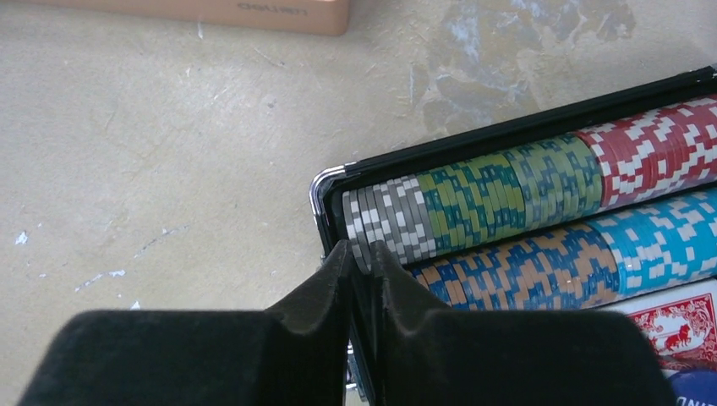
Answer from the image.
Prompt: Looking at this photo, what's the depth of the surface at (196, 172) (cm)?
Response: 19.7

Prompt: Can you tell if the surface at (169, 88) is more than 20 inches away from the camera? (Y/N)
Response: N

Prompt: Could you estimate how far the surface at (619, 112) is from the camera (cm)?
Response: 16.7

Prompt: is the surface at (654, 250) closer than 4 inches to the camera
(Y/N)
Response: N

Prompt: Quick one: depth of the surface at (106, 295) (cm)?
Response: 20.4

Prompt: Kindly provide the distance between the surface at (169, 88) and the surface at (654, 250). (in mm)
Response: 245

